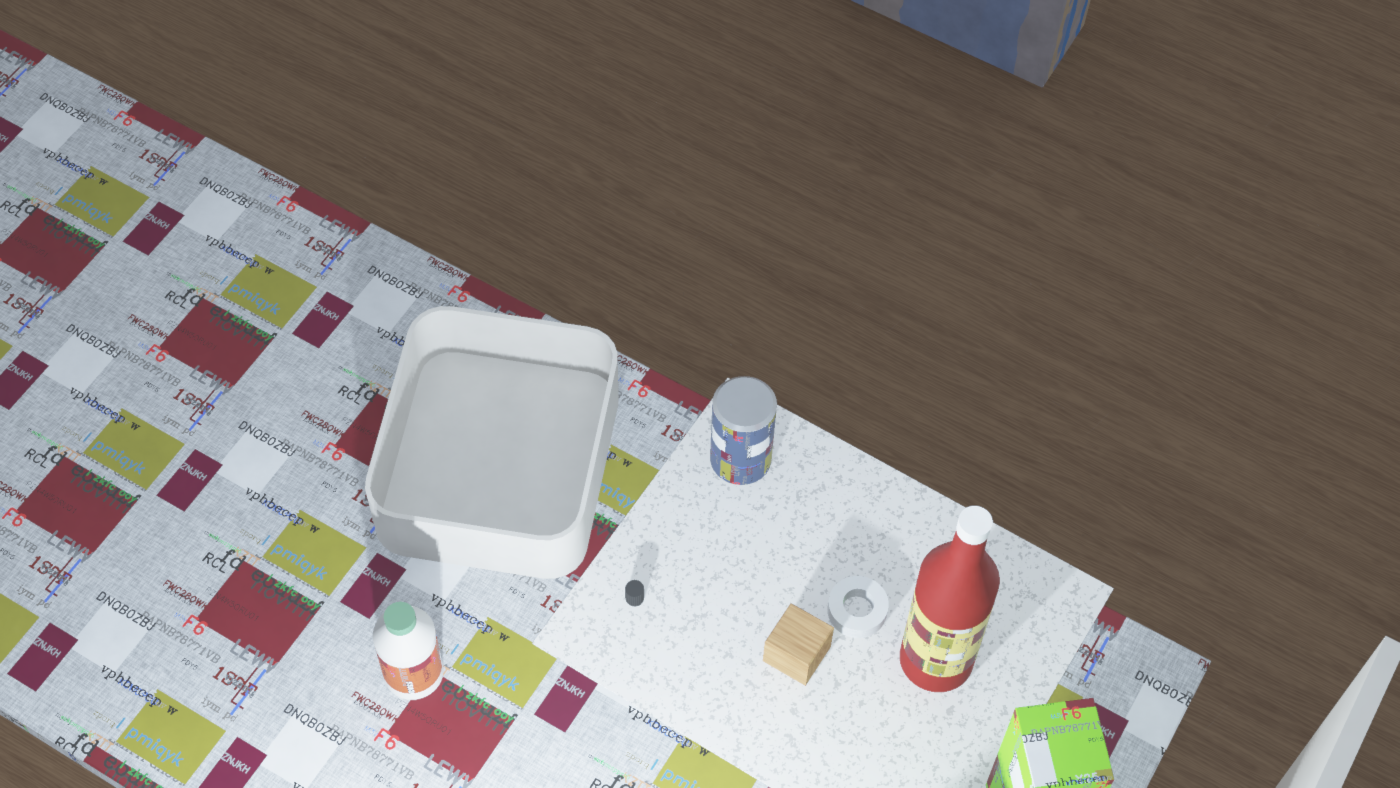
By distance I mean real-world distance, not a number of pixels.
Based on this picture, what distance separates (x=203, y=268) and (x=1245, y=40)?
6.867 feet

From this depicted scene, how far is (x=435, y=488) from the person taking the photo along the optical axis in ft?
7.203

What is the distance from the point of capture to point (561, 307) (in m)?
3.366

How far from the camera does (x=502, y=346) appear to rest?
7.405 feet

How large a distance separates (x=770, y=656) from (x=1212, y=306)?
5.155ft

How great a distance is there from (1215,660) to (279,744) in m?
1.557

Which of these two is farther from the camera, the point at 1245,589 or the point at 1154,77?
the point at 1154,77

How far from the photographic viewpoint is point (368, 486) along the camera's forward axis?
6.890ft

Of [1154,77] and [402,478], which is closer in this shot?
[402,478]

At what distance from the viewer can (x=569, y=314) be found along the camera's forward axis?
336.0cm

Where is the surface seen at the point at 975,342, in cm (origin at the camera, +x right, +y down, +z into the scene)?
(44.4, -8.3, 334.6)

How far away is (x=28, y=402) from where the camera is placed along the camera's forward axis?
7.363 feet

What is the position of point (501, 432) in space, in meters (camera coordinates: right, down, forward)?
(-0.214, 0.041, 2.232)

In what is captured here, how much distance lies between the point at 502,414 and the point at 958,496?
1144 mm

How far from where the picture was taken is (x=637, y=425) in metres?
2.243

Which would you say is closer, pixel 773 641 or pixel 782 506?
pixel 773 641

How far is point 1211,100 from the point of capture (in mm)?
3612
